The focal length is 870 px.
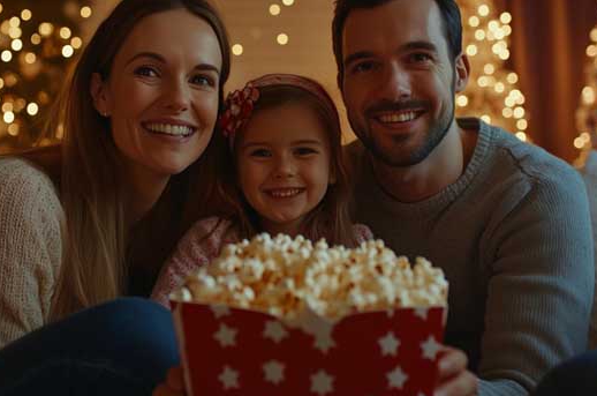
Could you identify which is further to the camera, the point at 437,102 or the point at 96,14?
the point at 96,14

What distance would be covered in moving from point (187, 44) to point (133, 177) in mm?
391

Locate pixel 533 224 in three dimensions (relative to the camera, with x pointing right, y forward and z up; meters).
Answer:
(0.53, 1.98, -0.06)

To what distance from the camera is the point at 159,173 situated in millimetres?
2226

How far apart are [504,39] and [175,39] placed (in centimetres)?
370

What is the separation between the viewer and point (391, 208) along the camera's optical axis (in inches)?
88.5

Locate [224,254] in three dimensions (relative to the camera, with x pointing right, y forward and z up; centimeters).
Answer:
(-11, 128, -8)

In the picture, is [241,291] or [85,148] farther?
[85,148]

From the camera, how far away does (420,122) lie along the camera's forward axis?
2175 mm

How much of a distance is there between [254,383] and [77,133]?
47.7 inches

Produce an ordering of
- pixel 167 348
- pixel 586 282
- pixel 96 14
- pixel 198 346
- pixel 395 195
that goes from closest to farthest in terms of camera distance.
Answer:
pixel 198 346 < pixel 167 348 < pixel 586 282 < pixel 395 195 < pixel 96 14

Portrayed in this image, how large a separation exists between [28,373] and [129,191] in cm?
83

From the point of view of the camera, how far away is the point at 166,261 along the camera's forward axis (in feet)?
7.29

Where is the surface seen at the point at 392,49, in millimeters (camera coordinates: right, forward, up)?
(231, 2142, 366)

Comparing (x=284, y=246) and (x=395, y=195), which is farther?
(x=395, y=195)

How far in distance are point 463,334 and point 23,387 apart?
1062 millimetres

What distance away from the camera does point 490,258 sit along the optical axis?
6.76ft

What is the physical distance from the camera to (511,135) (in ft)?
7.52

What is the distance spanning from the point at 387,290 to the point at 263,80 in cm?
130

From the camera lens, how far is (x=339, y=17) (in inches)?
90.7

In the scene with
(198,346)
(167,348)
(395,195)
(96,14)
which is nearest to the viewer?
(198,346)

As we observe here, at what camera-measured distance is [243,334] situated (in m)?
1.13

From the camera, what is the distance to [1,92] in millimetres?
5124
